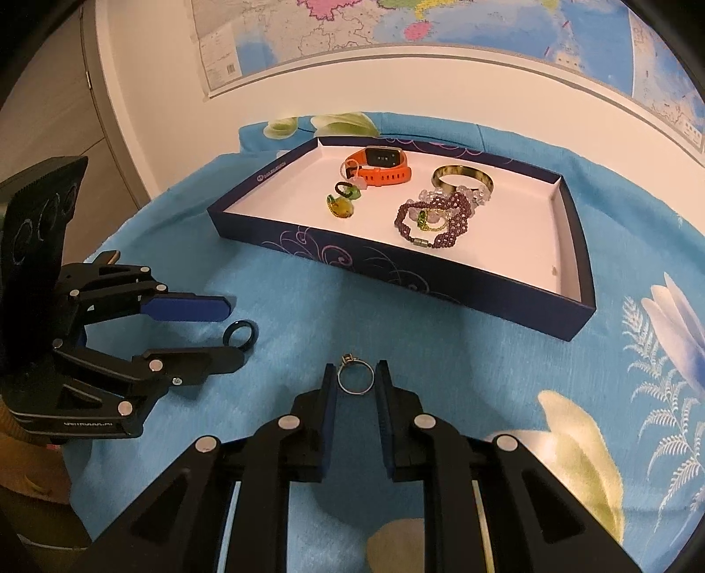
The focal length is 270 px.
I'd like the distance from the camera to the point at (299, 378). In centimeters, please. 13.3
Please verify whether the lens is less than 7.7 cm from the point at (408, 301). no
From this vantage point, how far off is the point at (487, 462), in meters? 0.063
